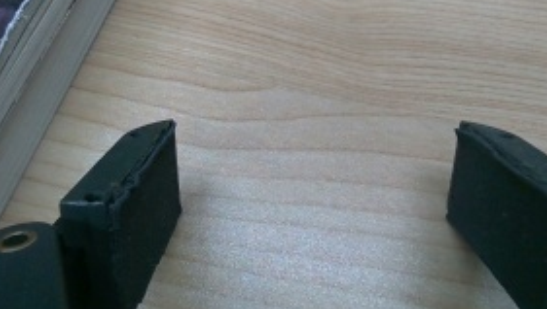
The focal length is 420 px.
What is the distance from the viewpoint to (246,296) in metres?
0.099

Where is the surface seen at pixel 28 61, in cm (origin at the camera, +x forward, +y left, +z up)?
(10.2, 6.0, 2.3)

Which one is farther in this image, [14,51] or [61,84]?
[61,84]

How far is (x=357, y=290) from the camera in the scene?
0.099 m

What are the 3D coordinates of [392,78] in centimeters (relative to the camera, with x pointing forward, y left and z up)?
(12.4, -3.5, 2.3)

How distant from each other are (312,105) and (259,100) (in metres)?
0.015

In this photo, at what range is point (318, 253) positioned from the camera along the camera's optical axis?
10.2 centimetres

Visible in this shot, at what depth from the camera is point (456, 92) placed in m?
0.121

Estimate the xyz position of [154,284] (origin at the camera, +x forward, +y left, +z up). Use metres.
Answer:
(0.100, 0.027, -0.030)

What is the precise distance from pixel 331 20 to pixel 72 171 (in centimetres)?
8.9

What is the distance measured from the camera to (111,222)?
6.3cm

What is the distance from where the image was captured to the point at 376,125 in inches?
4.61

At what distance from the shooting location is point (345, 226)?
0.345ft

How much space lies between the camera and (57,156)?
0.375 ft

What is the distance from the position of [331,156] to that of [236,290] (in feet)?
0.136

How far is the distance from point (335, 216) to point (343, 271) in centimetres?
1.3

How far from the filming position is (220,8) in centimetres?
13.6

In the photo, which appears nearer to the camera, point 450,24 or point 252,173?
point 252,173

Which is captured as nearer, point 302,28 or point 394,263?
point 394,263

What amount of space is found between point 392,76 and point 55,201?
0.098m
